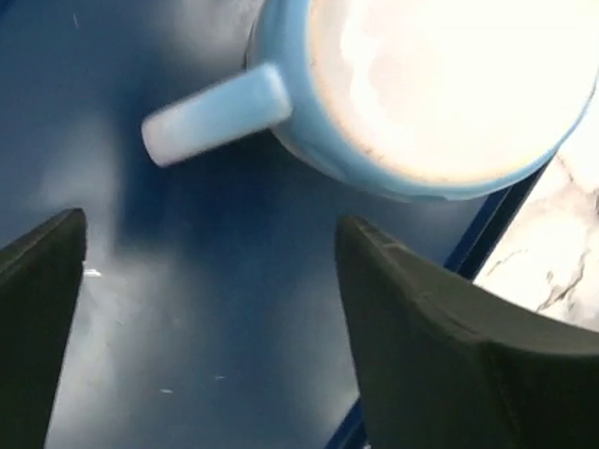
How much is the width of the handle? Approximately 1.5 cm.
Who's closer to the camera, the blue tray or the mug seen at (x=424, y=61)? The mug.
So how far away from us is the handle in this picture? Approximately 14.4 cm.
